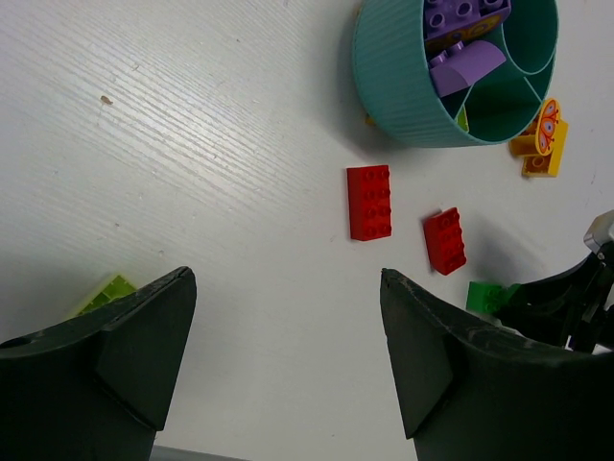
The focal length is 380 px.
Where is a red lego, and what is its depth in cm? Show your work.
Position in the image: (369, 181)
Opposite edges: (367, 167), (371, 239)
Size in the image = √((371 − 367)² + (239 − 167)²) = 72 px
Actual size ≈ 6.1 cm
Depth = focal length × actual size ÷ size in the image = 380 × 6.1 ÷ 72 = 32.2 cm
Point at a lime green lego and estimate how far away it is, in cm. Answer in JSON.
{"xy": [118, 288], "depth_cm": 23.4}
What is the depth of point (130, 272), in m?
0.256
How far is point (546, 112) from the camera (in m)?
0.408
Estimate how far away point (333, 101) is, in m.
0.315
